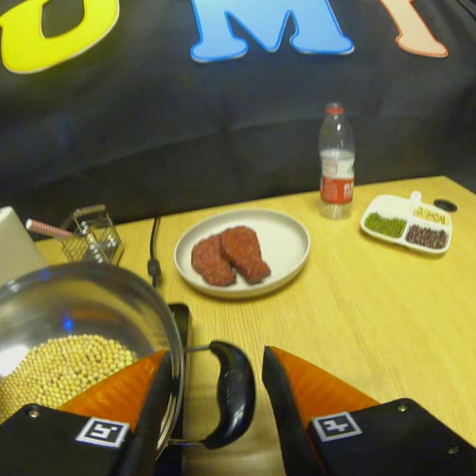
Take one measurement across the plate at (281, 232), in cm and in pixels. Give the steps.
Actual size ≈ 19.6 cm
Edges: (175, 253), (308, 253)
Size in the image = 308 - 175 = 133 px
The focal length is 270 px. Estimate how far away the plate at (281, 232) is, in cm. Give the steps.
Depth = focal length × actual size / size in the image = 270 × 19.6 / 133 = 39.8 cm
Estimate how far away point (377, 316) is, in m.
0.264
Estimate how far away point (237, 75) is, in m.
0.413
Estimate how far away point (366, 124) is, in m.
0.451
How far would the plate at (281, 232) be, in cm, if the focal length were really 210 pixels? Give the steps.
Depth = focal length × actual size / size in the image = 210 × 19.6 / 133 = 30.9 cm
